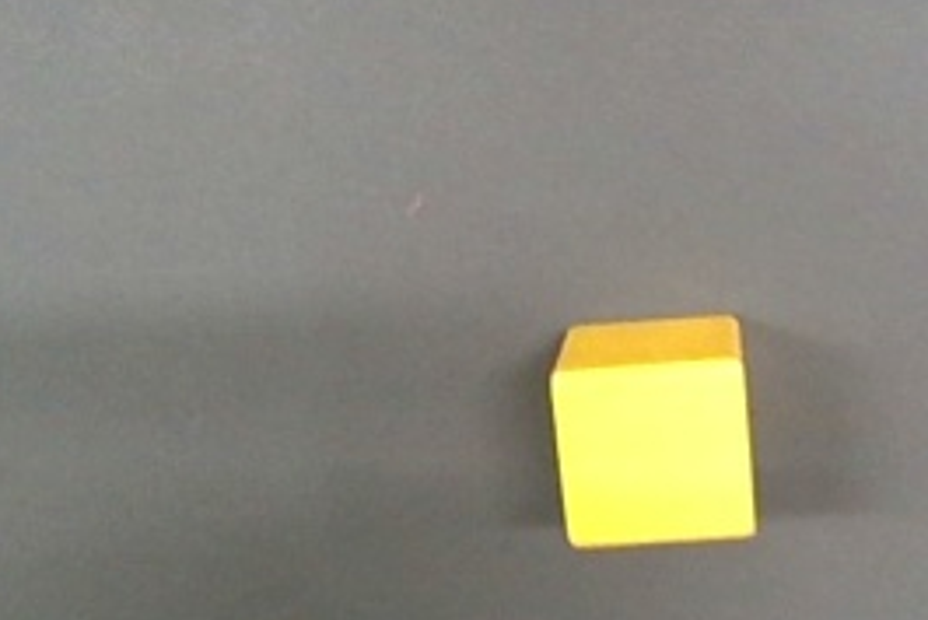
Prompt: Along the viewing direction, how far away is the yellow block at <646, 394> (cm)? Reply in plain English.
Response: The depth of the yellow block at <646, 394> is 35.6 cm.

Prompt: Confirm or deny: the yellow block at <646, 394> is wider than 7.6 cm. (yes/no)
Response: No

